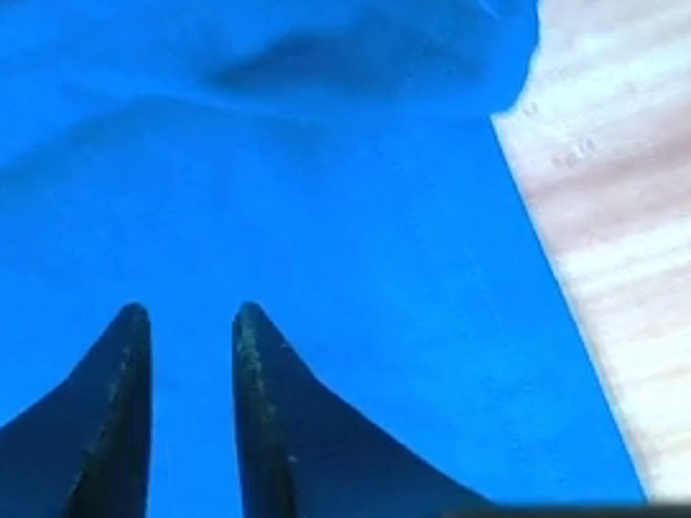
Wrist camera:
Is it more than 4.8 inches from the camera to the point at [437, 463]? Yes or no? yes
With the point at [279, 401] as zero, what's the depth of the point at [643, 3], in inches? 3.1
The point at [393, 179] — depth, in inches? 7.6
Compute the depth of the point at [123, 391] in camera coordinates. Give it in inches. 4.1
If you stretched a string from the point at [643, 3] straight to the point at [205, 261], how long would it be, in inches? 3.8
